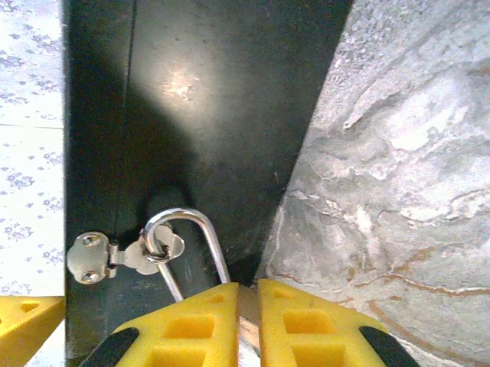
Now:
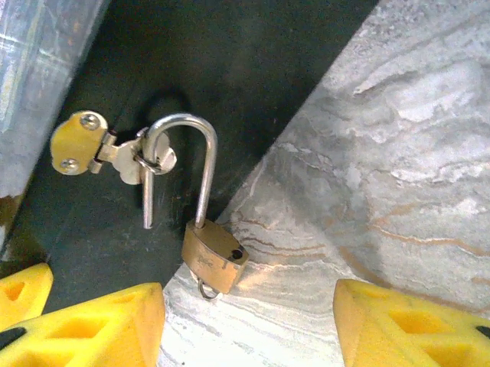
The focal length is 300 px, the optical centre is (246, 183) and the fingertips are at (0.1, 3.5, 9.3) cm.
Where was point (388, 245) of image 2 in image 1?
[417, 298]
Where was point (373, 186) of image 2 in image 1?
[385, 229]
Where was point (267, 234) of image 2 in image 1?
[299, 288]
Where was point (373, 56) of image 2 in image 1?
[352, 85]
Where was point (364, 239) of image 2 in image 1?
[390, 291]
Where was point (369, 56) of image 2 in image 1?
[349, 86]
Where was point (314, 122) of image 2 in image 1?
[315, 166]
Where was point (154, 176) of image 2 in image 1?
[167, 263]
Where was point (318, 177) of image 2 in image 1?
[331, 223]
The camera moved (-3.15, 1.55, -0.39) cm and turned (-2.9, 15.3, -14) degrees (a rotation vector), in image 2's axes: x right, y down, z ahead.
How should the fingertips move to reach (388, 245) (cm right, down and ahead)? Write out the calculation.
Match in image 1: (417, 298)
Lens distortion: small
Without the rotation = (417, 298) rotated by (2.9, -15.3, 14) degrees = (295, 296)
Parallax in x = 295 - 388 = -93 px
Pixels from centre = 295 - 246 = 49 px
Depth = (focal length * move right - pixels from centre * move ahead) / parallax = (300 * (-3.15) - 49 * (-0.39)) / (-93) = (-945 - (-19.11)) / (-93) = -925.89 / (-93) = 10.0 cm
Right of the camera = (x - centre x) * depth / focal length = (388 - 246) * 10.0 / 300 = 4.7 cm
Down from the camera = (y - centre y) * depth / focal length = (245 - 183) * 10.0 / 300 = 2.1 cm
From the fingertips = (right, down, depth) - fingertips = (4.7, 2.1, 10.0) - (0.1, 3.5, 9.3) = (4.6, -1.4, 0.7) cm
Between the fingers? maybe
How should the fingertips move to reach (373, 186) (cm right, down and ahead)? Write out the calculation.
Match in image 1: (385, 229)
Lens distortion: small
Without the rotation = (385, 229) rotated by (2.9, -15.3, 14) degrees = (285, 231)
Parallax in x = 285 - 373 = -88 px
Pixels from centre = 285 - 246 = 39 px
Depth = (focal length * move right - pixels from centre * move ahead) / parallax = (300 * (-3.15) - 39 * (-0.39)) / (-88) = (-945 - (-15.21)) / (-88) = -929.79 / (-88) = 10.6 cm
Right of the camera = (x - centre x) * depth / focal length = (373 - 246) * 10.6 / 300 = 4.5 cm
Down from the camera = (y - centre y) * depth / focal length = (186 - 183) * 10.6 / 300 = 0.1 cm
From the fingertips = (right, down, depth) - fingertips = (4.5, 0.1, 10.6) - (0.1, 3.5, 9.3) = (4.4, -3.4, 1.3) cm
Between the fingers? no
